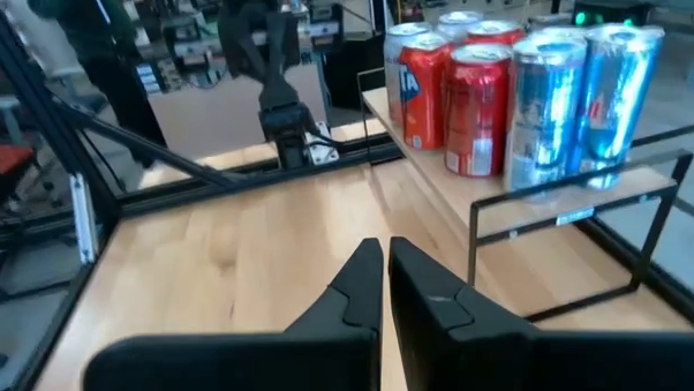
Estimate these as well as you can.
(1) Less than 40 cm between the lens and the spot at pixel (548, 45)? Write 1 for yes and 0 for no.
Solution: 1
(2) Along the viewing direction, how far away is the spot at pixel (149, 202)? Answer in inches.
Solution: The spot at pixel (149, 202) sits 28.4 in from the camera.
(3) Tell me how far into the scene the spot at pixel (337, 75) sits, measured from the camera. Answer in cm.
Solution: Looking through the camera, the spot at pixel (337, 75) is about 305.4 cm away.
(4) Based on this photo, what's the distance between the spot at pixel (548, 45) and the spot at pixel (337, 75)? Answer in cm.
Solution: In the real scene, the spot at pixel (548, 45) and the spot at pixel (337, 75) are separated by 290.6 cm, point to point.
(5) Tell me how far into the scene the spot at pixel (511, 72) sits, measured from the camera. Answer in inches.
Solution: The estimated depth of the spot at pixel (511, 72) from the camera is 12.2 in.
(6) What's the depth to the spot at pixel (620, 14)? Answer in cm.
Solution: Looking through the camera, the spot at pixel (620, 14) is about 269.8 cm away.
